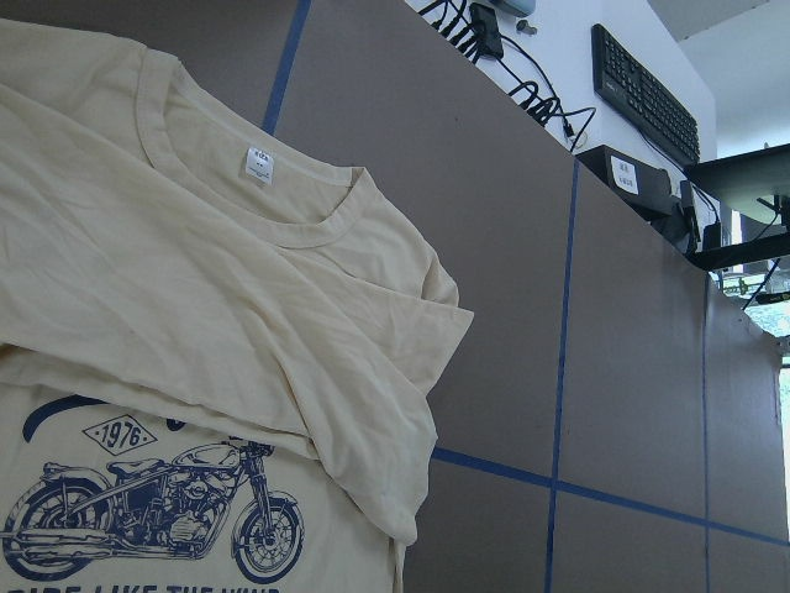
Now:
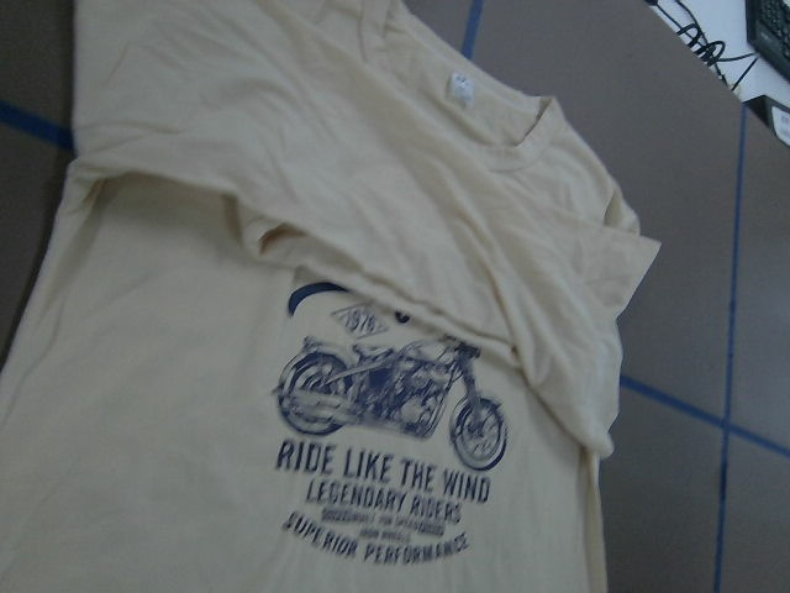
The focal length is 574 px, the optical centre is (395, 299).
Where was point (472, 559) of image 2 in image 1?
out of view
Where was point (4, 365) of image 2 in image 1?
out of view
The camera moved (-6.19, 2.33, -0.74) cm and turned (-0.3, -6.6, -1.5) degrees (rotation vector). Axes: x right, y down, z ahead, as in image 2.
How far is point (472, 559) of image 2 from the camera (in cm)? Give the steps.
In image 1: out of view, so can't triangulate
Depth by eye: about 41.5 cm
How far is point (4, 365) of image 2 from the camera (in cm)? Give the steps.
In image 1: out of view, so can't triangulate
Depth by eye: about 26.6 cm
